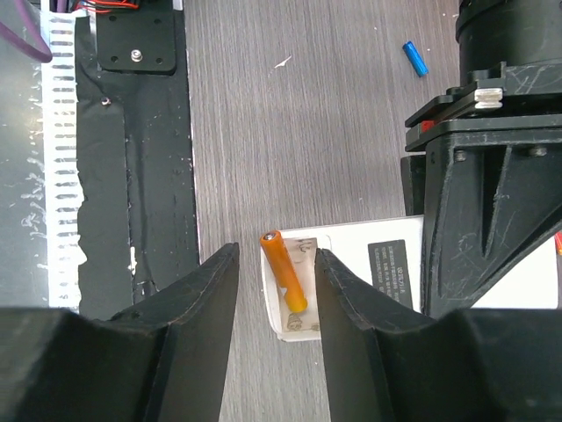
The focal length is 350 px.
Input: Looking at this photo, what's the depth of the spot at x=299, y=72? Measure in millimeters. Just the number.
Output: 370
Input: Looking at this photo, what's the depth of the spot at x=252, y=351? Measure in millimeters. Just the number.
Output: 332
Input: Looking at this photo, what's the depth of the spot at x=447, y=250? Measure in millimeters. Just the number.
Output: 145
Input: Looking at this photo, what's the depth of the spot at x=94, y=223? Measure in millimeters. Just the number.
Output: 307
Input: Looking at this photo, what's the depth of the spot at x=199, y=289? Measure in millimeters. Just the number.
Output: 92
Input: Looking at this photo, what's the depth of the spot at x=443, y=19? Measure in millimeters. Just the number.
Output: 423
